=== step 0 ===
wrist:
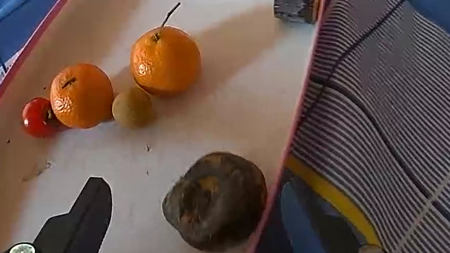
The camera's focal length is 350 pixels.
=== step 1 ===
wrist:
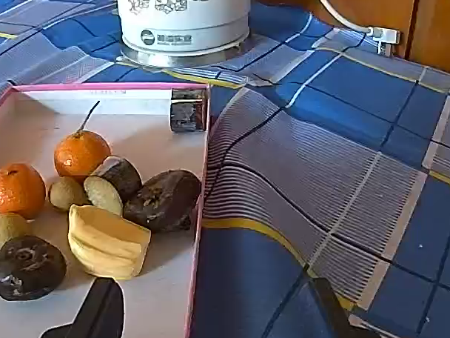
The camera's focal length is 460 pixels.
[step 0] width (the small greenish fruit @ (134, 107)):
24 millimeters
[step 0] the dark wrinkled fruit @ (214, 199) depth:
144 millimeters
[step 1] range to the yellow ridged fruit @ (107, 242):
239 millimeters
